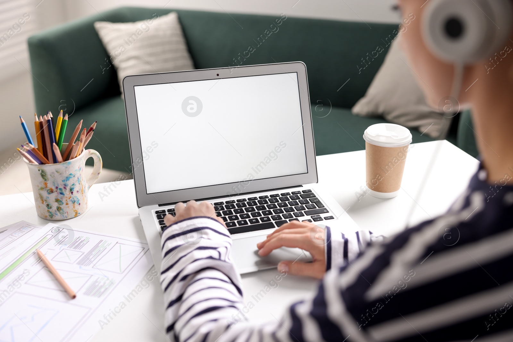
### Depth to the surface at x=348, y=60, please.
84.9 inches

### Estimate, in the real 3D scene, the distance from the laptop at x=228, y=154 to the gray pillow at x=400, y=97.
39.7 inches

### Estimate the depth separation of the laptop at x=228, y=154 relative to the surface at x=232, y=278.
10.0 inches

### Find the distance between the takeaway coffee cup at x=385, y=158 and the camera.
43.7 inches

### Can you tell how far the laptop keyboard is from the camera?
41.4 inches

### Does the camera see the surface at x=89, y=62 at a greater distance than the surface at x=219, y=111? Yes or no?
Yes

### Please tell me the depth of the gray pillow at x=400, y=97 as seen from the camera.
77.4 inches

